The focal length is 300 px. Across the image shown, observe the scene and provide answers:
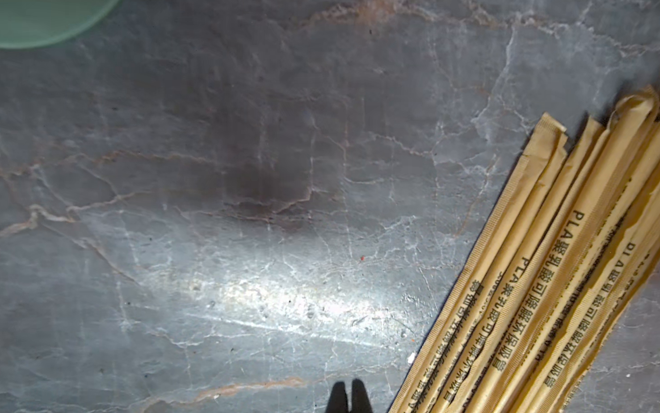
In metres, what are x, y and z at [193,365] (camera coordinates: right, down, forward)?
(-0.066, 0.073, 0.147)

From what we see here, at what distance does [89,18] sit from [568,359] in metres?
0.279

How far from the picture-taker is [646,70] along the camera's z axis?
0.143 metres

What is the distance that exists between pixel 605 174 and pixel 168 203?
205 mm

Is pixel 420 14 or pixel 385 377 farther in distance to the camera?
pixel 385 377

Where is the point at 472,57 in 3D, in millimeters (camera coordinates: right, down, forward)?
(62, -60, 131)

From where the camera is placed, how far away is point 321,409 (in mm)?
164

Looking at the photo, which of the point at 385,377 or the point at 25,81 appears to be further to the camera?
the point at 385,377

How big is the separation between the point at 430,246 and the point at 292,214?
0.071m

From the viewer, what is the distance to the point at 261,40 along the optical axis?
0.393 feet

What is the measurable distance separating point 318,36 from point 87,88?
86 millimetres

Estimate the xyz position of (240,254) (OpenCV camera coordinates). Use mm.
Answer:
(-40, 21, 137)

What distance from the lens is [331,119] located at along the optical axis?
12.9cm

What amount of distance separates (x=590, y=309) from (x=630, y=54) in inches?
5.06

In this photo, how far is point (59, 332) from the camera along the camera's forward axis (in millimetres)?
135

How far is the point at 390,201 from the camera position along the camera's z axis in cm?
14.1

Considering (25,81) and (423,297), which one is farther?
(423,297)

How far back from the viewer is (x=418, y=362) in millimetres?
165

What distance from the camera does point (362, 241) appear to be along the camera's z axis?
0.470 feet

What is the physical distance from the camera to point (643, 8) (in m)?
0.136

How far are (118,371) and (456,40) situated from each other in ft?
0.675
